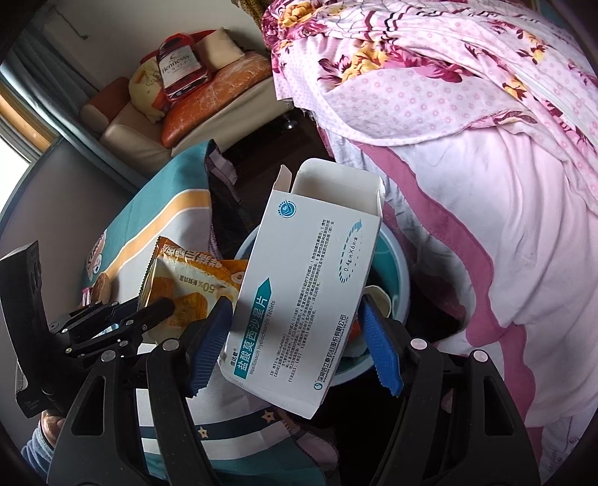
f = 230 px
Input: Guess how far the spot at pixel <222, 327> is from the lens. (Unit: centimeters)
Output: ~10.1 cm
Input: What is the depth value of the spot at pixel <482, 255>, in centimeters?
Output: ~16.1 cm
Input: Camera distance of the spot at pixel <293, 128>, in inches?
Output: ~45.5 in
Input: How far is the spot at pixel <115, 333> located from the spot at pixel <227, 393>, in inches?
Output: ~5.2 in
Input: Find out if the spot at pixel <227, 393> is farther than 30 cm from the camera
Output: no
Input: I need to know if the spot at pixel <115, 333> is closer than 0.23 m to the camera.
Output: yes
